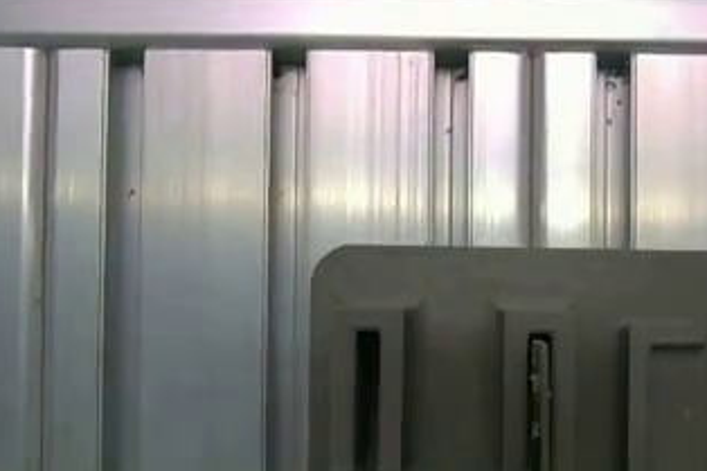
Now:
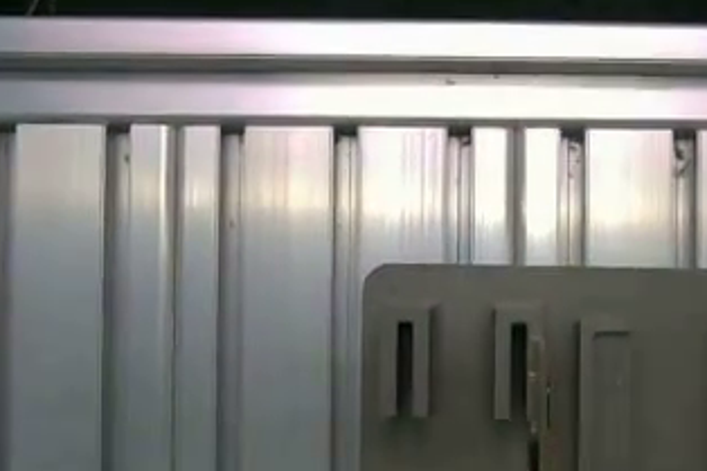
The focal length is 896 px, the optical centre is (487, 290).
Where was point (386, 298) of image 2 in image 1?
[343, 295]
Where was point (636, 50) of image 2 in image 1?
out of view
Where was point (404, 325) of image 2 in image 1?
[366, 335]
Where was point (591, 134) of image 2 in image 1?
[639, 61]
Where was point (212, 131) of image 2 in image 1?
[98, 57]
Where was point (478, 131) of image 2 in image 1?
[478, 58]
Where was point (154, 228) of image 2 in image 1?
[13, 195]
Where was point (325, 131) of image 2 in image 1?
[259, 57]
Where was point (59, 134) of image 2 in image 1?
out of view
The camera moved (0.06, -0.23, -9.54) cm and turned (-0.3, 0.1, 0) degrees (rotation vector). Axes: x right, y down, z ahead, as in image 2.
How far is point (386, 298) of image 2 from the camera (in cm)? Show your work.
In image 1: (343, 295)
Lens distortion: small
With the camera's turn undone = (343, 295) rotated by (0.3, -0.1, 0) degrees = (341, 290)
Disparity in x = 341 - 386 = -45 px
Pixels from centre = 341 - 487 = -146 px
Depth = (focal length * move right - pixels from centre * move ahead) / disparity = (896 * 0.06 - (-146) * (-9.54)) / (-45) = (53.76 - 1392.84) / (-45) = -1339.08 / (-45) = 29.8 cm
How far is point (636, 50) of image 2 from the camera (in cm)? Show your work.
In image 1: out of view, so can't triangulate
Depth by eye ~ 31.5 cm
